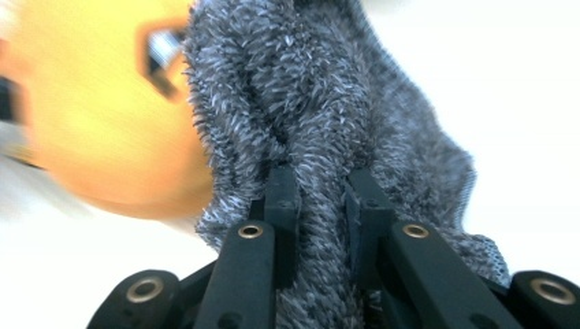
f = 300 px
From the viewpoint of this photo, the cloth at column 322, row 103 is 10 centimeters away.
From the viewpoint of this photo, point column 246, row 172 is 9 centimeters away.
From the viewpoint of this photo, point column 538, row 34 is 20 centimeters away.
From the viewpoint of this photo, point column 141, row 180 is 13 centimeters away.
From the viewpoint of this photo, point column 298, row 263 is 8 centimeters away.
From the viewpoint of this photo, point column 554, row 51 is 19 centimeters away.
